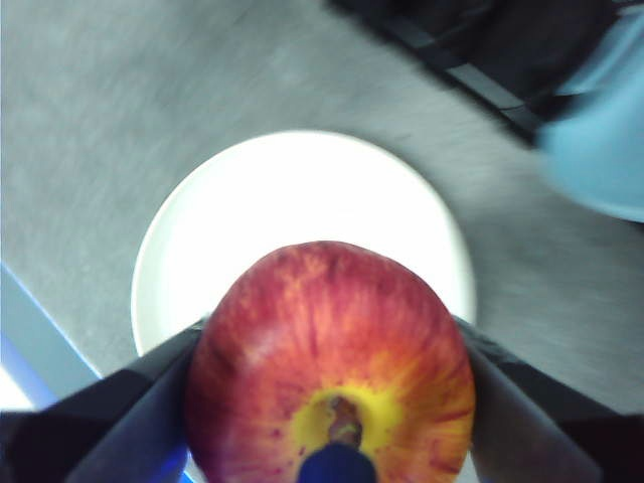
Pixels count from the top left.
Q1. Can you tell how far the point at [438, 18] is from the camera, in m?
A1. 0.279

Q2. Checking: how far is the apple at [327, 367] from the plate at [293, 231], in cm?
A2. 20.6

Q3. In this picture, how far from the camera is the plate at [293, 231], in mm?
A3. 290

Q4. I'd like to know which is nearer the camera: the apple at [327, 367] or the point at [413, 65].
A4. apple at [327, 367]

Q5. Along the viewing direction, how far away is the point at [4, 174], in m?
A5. 0.330

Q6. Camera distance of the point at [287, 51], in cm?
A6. 31.2

